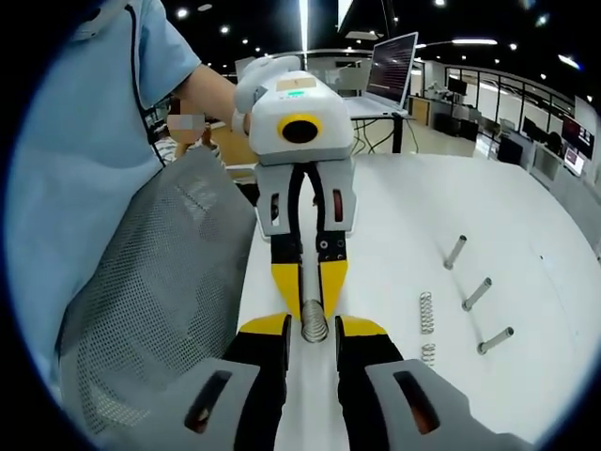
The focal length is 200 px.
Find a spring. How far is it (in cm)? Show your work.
Pixel: (314, 331)
Endpoints: (301, 321), (326, 321)
Apparent size = 326 - 301 = 25 px
Physical size ≈ 1.7 cm
Distance from the camera = focal length * physical size / apparent size = 200 * 1.7 / 25 = 13.6 cm
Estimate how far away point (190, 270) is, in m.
0.21
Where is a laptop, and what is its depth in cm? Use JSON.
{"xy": [385, 93], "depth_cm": 46.8}
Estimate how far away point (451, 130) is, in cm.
323.3
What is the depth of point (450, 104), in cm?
297.6
